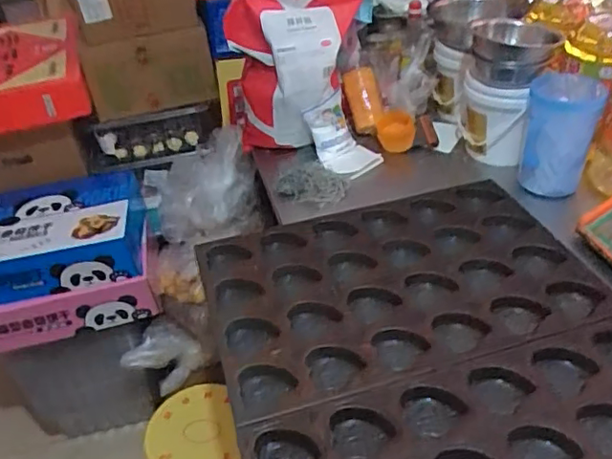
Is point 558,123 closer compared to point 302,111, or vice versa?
point 558,123

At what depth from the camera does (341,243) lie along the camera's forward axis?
1057 millimetres

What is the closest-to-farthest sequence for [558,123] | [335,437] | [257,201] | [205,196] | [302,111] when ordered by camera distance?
[335,437] → [558,123] → [302,111] → [205,196] → [257,201]

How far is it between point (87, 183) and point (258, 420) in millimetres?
951

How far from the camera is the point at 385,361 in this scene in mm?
845

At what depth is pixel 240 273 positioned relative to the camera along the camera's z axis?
1028mm

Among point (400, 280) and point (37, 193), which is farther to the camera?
point (37, 193)

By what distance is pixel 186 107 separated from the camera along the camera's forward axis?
4.919 feet

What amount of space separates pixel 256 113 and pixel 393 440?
819mm

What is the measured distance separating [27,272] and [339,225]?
713mm

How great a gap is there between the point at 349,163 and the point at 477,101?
11.86 inches

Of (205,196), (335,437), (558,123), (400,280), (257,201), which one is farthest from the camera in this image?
(257,201)

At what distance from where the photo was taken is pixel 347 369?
0.85 meters

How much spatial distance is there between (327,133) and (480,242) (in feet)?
1.44

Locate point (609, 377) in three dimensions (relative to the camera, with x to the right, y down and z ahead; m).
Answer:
(0.412, 0.201, 0.791)

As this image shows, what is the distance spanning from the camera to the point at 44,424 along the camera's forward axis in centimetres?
180.4

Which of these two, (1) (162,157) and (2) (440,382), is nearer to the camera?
(2) (440,382)

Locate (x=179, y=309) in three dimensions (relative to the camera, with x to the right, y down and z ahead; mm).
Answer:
(-321, 202, 1498)

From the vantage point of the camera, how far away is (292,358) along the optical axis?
83.9 cm

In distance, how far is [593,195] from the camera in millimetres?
1123

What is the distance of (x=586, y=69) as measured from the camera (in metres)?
1.19

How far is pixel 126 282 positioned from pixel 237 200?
0.33 m

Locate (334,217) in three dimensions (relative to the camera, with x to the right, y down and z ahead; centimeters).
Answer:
(5.4, -2.3, 112.8)
